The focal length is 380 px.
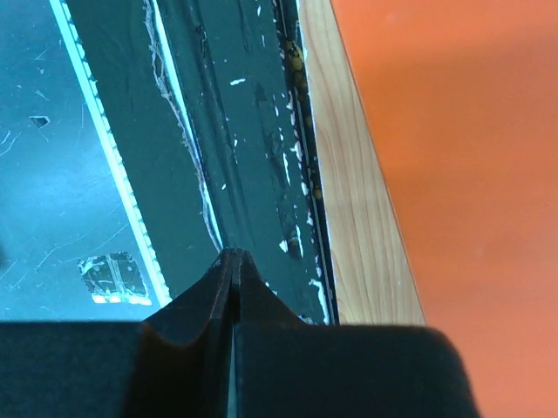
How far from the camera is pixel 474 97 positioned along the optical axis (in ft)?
0.60

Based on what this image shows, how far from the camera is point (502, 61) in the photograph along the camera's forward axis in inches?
6.86

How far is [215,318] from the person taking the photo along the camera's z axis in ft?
0.26

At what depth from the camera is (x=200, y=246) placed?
0.25 m

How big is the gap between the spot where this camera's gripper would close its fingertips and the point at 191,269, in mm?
126

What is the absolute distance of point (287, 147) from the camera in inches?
8.44

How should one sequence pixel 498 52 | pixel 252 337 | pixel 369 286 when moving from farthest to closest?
1. pixel 369 286
2. pixel 498 52
3. pixel 252 337

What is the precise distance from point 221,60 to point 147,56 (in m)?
0.04

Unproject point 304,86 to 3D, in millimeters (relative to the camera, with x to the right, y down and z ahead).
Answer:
(13, -65, 198)

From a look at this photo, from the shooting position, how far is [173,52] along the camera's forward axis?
0.20 m

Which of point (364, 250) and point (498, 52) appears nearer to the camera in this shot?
point (498, 52)

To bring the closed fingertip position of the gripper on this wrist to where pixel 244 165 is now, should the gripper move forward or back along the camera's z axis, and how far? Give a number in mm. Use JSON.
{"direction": "forward", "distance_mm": 76}

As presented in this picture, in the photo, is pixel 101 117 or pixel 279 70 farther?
pixel 101 117

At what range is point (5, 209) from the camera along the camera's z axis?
0.28 meters

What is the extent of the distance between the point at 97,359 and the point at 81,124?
0.24m

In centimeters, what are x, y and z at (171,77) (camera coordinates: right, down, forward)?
(-6.1, -7.4, 20.7)

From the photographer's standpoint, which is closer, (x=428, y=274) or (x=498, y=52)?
(x=498, y=52)

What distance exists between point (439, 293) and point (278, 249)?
101 millimetres

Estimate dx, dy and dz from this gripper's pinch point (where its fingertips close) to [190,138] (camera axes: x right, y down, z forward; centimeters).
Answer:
(-3.6, -6.1, 7.2)

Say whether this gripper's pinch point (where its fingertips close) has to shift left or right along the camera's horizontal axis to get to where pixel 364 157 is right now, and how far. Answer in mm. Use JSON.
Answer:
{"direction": "right", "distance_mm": 63}

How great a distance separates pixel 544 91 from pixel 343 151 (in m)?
0.09

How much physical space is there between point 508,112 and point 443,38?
1.84 inches

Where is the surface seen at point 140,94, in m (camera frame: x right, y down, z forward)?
(-0.082, -0.068, 0.215)

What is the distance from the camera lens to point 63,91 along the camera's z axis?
22.5 centimetres

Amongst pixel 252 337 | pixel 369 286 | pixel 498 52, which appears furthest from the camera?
pixel 369 286

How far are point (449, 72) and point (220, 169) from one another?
5.18 inches

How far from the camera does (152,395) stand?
0.04 meters
